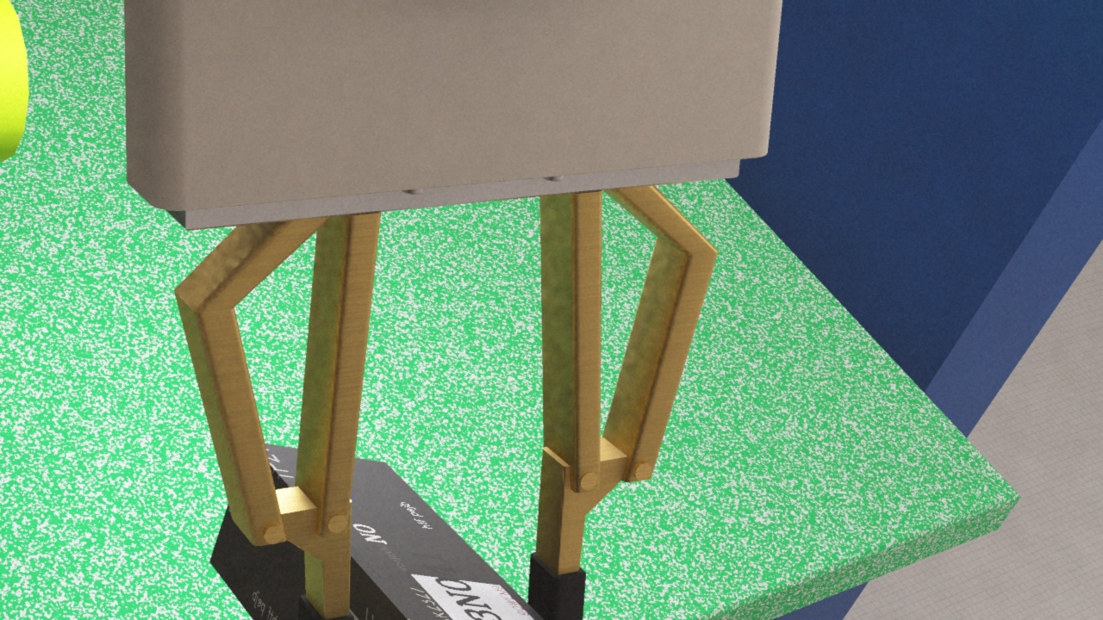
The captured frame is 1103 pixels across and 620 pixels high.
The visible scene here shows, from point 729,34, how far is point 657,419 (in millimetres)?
96

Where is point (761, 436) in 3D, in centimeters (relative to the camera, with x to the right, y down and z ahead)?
(10.7, 6.4, 104.8)

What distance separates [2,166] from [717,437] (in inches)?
14.79

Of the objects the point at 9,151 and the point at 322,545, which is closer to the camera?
the point at 322,545

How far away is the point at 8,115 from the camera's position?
79.5 cm

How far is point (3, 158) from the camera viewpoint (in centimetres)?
81.8

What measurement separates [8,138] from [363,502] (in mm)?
325

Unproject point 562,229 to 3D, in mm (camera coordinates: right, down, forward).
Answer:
(2, -18, 470)

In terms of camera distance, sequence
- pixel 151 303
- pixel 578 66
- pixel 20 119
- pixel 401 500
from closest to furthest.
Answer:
1. pixel 578 66
2. pixel 401 500
3. pixel 20 119
4. pixel 151 303

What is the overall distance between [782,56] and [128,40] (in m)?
1.141

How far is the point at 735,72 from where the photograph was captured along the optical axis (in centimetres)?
46.5

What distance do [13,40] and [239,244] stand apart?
0.392 metres

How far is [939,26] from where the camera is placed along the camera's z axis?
140.6 cm

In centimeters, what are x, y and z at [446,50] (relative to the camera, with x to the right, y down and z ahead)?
(-2.2, -5.4, 42.9)

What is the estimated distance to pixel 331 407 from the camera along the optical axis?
17.77 inches

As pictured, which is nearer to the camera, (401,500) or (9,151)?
(401,500)

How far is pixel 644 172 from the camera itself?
46.8 centimetres

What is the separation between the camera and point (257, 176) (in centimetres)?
41.9

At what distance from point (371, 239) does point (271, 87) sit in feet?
0.145

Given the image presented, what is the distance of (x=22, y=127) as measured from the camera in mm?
801

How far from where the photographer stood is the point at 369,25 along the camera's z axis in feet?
1.376

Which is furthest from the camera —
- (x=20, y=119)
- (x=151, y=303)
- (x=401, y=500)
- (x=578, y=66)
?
(x=151, y=303)
